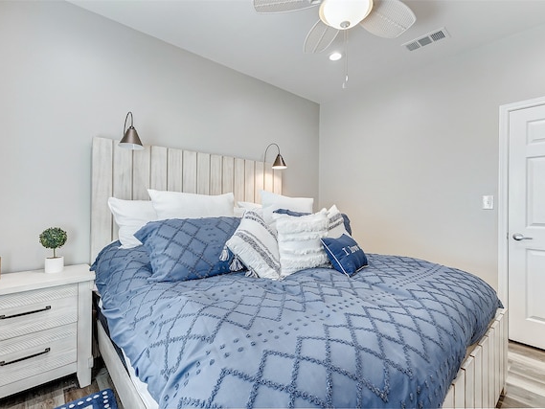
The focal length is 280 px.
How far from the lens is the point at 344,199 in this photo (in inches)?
148

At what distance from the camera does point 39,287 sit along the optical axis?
5.04 ft

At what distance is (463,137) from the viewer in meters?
2.80

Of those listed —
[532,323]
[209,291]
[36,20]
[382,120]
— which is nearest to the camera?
[209,291]

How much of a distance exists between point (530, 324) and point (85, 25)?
14.4ft

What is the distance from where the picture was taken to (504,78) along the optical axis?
2.58 meters

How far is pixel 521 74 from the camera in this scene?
2.49 meters

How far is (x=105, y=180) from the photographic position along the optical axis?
2110 millimetres

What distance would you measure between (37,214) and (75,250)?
0.35 m

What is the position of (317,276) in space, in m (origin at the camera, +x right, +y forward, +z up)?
(0.24, 1.52, -0.39)

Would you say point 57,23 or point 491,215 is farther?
point 491,215

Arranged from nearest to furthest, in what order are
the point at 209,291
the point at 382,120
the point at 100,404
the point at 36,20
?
1. the point at 209,291
2. the point at 100,404
3. the point at 36,20
4. the point at 382,120

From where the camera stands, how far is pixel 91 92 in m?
2.11

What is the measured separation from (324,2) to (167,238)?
1.63 m

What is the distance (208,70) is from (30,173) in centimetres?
184

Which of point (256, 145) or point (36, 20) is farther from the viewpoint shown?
point (256, 145)

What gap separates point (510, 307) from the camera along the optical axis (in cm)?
254

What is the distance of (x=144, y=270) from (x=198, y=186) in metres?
1.30

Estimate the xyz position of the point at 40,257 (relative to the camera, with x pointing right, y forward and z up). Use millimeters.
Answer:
(-1630, 1893, -370)

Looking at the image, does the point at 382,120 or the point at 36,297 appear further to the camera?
the point at 382,120

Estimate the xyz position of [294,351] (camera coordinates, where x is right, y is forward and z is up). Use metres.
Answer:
(0.06, 0.74, -0.39)

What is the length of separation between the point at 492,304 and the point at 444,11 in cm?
214

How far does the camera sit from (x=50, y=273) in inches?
68.1
